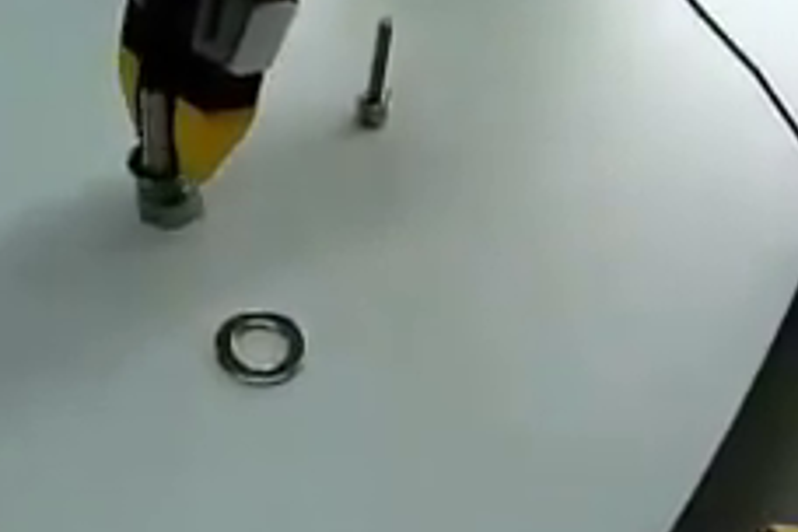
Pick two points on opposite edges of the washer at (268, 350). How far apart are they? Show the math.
Real span ≈ 3.4 cm
Edges: (215, 350), (306, 350)
Apparent span = 306 - 215 = 91 px
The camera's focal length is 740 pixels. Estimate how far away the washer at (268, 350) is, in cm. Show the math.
Depth = focal length * real span / apparent span = 740 * 3.4 / 91 = 27.6 cm
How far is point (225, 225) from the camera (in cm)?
32.6
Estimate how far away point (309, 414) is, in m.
0.26
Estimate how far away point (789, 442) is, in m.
0.27
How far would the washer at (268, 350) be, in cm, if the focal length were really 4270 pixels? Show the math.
Depth = focal length * real span / apparent span = 4270 * 3.4 / 91 = 159.5 cm
